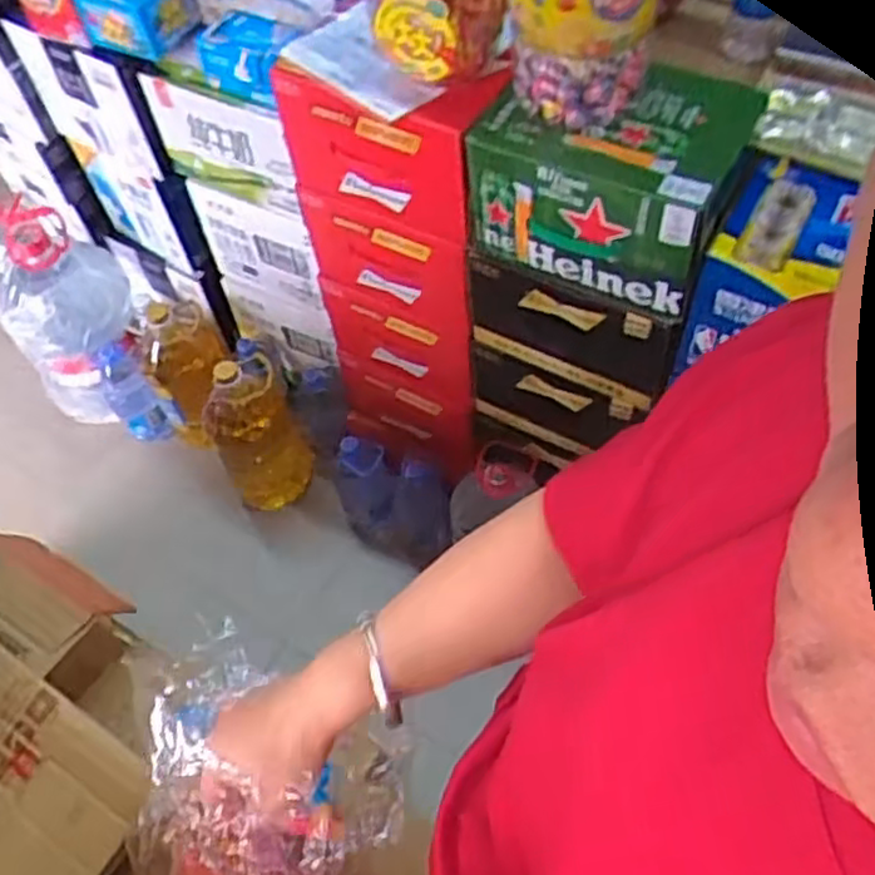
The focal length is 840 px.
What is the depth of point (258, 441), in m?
1.488
